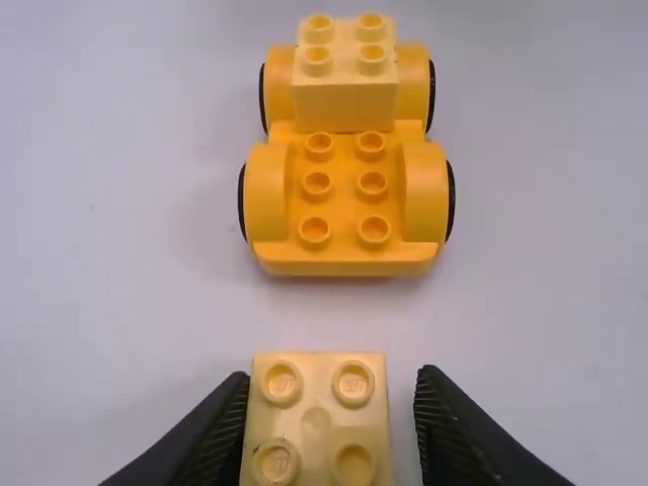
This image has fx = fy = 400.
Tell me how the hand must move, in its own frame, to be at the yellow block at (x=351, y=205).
0.2 in to the right / 1.3 in up / 1.5 in forward

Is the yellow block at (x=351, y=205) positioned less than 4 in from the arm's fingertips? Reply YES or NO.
YES

